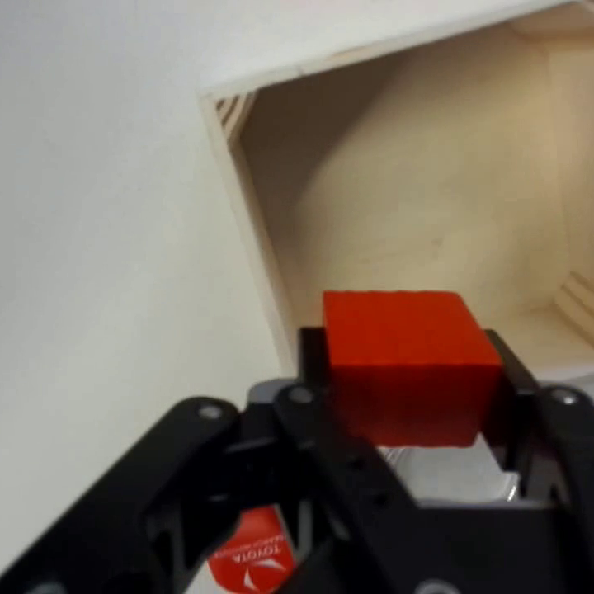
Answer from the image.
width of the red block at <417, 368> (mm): 40
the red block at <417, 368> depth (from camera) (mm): 140
